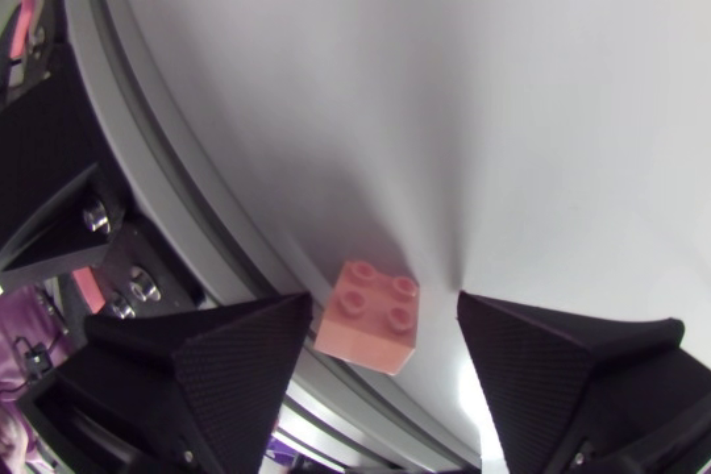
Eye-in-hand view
> How far should the jaws open to grab the salmon-pink brick, in cm? Leave out the unit.
3.1
> Camera-to-salmon-pink brick range, in cm? Leave out the unit.
9.3
